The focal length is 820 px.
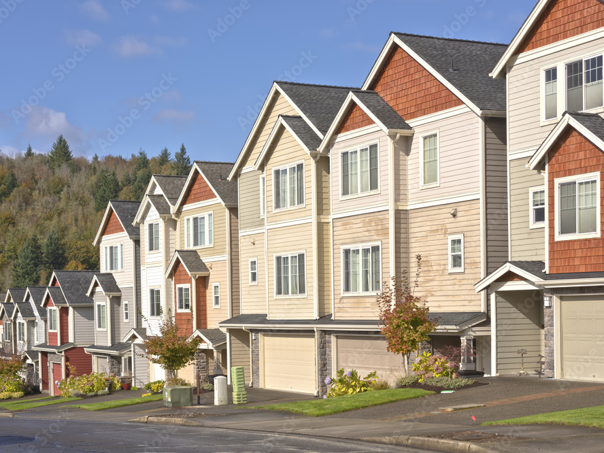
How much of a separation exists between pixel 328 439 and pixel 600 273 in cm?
891

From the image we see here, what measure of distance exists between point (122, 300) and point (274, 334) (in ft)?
68.2

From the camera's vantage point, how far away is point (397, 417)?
20.8 m

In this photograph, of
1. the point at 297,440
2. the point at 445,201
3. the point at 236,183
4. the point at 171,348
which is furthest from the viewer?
the point at 236,183

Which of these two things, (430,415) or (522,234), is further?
(522,234)

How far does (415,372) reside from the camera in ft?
85.2

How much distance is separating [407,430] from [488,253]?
9788 mm

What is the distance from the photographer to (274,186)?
1425 inches

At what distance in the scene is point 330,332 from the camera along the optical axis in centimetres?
3205

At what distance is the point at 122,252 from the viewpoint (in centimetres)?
5390

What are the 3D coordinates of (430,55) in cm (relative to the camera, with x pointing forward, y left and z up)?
(2899, -458, 608)

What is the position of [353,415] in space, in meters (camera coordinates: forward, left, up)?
(22.28, -1.40, -5.16)

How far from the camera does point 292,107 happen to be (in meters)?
36.2

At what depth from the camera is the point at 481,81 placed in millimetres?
28286

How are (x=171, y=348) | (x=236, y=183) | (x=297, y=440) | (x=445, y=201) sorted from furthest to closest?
(x=236, y=183) → (x=171, y=348) → (x=445, y=201) → (x=297, y=440)

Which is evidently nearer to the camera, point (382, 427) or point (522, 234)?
point (382, 427)

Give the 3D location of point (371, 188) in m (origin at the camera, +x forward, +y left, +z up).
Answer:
(30.16, -2.57, 1.39)

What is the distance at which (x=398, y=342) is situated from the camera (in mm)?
25716

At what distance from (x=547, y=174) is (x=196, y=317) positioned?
2436 cm

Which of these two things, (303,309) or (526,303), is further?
(303,309)

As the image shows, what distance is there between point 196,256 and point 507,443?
101 ft

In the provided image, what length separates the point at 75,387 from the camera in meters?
49.8

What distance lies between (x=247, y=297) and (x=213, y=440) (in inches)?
845
